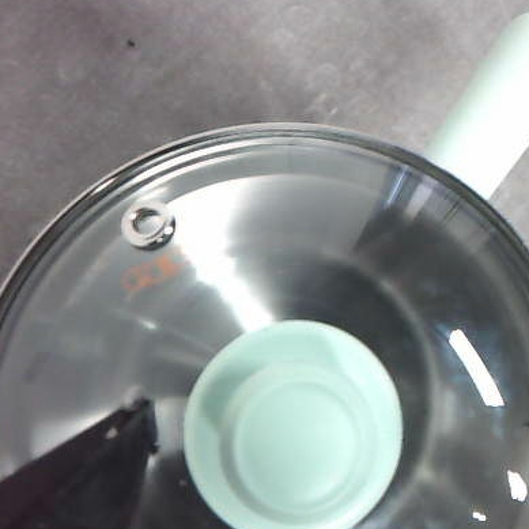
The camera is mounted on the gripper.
Depth reading at the mint-green knob?
Answer:
11.6 cm.
I want to touch the straight side handle. How should I move, in my own frame?
Answer:
Right: 5.1 cm, up: 5.0 cm, forward: 10.3 cm.
Find the left/right offset of the mint-green knob relative to the tips of the gripper.
Answer:
Left: 1.1 cm.
